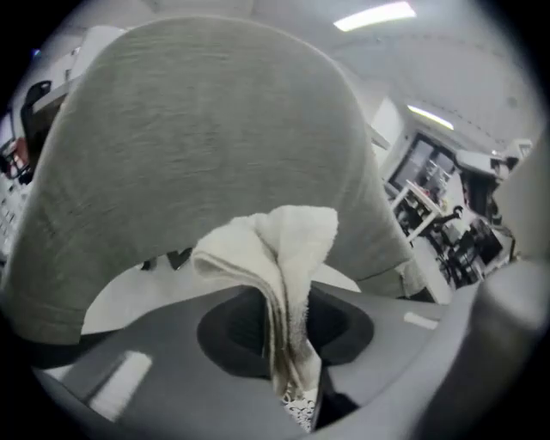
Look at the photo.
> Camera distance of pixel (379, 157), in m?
In camera coordinates, pixel (379, 157) has a depth of 3.328 m.
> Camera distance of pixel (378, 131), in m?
In camera coordinates, pixel (378, 131) has a depth of 2.647 m.
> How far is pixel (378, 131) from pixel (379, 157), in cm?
As the crow flies, pixel (378, 131) to pixel (379, 157) is 95.8 cm.
